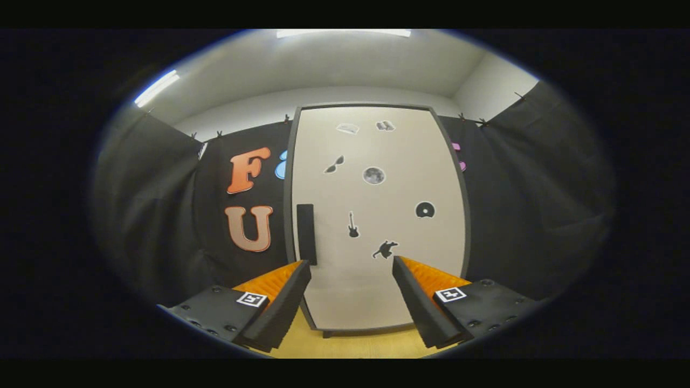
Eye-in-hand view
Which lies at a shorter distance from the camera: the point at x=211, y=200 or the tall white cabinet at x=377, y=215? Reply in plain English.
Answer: Pretty sure it's the tall white cabinet at x=377, y=215.
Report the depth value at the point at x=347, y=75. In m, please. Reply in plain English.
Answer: 1.505 metres from the camera.
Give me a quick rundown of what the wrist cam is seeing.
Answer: A pale, dark-framed door or cabinet front stands ahead, with a dark vertical handle on its left side and several black-and-white stickers on it. Black fabric hangs around it, with large colourful letters such as an F and a U on the left. Two gripper fingers with orange parts and square markers reach in from the bottom.
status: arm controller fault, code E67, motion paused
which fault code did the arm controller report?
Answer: The arm controller reported fault code E67.
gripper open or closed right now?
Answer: Open
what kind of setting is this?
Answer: Indoor room with black curtains
